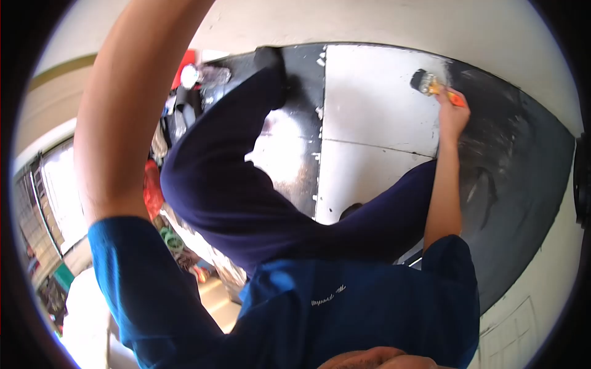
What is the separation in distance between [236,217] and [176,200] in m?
0.105

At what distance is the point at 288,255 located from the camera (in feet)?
1.100

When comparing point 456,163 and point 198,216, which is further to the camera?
point 456,163

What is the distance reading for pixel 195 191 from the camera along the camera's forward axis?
0.233 m

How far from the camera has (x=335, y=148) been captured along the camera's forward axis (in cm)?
62.3

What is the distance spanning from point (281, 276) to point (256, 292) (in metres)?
0.058

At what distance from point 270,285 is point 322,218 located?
1.559 ft

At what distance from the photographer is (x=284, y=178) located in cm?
73.9

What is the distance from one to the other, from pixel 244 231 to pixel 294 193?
1.469ft

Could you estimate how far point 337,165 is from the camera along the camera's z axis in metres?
0.643

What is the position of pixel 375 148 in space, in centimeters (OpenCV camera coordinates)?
(24.1, -10.7, 57.9)

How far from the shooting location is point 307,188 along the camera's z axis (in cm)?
71.6

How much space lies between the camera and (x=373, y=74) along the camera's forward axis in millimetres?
480

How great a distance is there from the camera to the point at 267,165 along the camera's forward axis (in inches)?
28.91

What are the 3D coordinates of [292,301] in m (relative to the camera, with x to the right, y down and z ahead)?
(-0.012, 0.153, 0.204)

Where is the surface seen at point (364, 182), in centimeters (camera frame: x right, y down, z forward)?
(21.9, 0.4, 64.5)

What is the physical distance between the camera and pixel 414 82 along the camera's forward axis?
0.392m

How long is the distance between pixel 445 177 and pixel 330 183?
43.1cm

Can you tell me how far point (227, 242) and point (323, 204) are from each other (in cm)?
46.6
